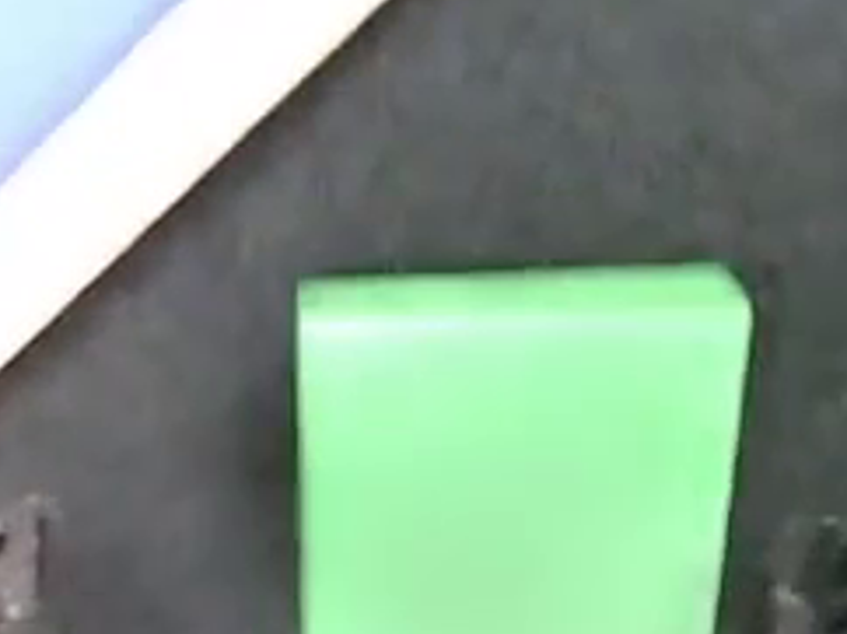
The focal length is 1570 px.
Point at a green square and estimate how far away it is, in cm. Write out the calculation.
Pixel: (516, 471)
Opposite edges: (299, 479), (733, 472)
Size in the image = sqrt((733 - 299)^2 + (479 - 472)^2) = 434 px
Real size ≈ 3.4 cm
Distance = focal length * real size / size in the image = 1570 * 3.4 / 434 = 12.3 cm
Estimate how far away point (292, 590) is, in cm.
14.3
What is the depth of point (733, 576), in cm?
14.3
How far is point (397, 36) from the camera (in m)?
0.121
